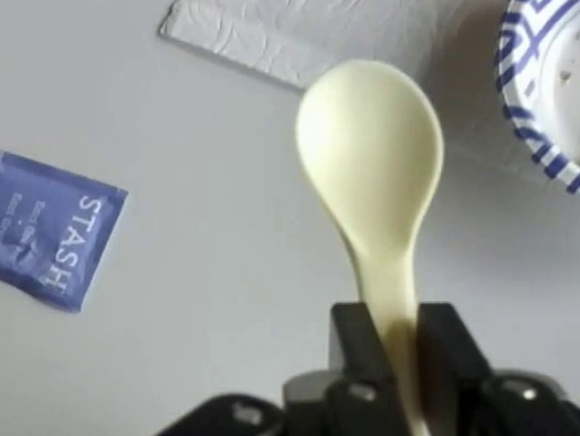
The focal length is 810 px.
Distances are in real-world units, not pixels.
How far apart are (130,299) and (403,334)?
0.800 feet

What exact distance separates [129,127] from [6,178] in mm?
68

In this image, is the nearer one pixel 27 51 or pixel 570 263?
pixel 570 263

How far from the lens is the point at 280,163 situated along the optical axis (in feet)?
1.318

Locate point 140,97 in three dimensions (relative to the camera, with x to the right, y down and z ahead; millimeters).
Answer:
(-77, -61, 417)

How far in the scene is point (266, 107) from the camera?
16.16 inches

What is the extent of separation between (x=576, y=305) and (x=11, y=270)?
267 mm

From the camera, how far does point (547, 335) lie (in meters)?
0.370

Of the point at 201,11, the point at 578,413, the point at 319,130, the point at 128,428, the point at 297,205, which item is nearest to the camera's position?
the point at 578,413

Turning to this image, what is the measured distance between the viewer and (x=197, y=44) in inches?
16.63

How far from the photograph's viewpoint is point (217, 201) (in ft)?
1.307

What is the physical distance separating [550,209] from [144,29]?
0.224 m

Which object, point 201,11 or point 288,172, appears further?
point 201,11

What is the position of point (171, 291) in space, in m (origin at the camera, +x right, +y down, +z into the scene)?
(-0.057, 0.036, 0.387)

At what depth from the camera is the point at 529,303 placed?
0.374m

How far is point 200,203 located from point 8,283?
104mm

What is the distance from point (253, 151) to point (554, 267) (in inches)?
6.01

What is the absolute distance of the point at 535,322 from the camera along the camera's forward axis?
1.219 feet

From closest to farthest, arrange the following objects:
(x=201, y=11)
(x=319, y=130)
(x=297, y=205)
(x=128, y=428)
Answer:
(x=319, y=130)
(x=128, y=428)
(x=297, y=205)
(x=201, y=11)

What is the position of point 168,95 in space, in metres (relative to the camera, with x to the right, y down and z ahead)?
(-0.062, -0.062, 0.416)

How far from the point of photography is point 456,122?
400 millimetres

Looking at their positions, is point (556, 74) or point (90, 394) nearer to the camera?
point (90, 394)

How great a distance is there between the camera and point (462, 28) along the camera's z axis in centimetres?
41.3
